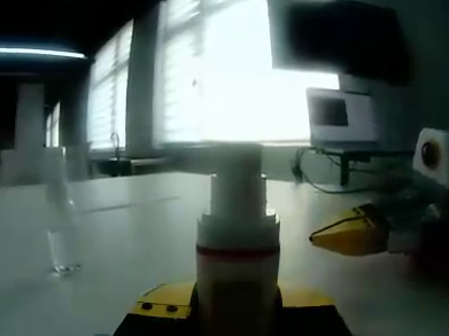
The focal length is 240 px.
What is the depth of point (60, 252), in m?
0.189
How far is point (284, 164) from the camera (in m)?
1.465
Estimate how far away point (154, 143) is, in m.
2.422
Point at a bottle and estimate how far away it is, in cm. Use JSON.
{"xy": [237, 247], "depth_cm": 7.4}
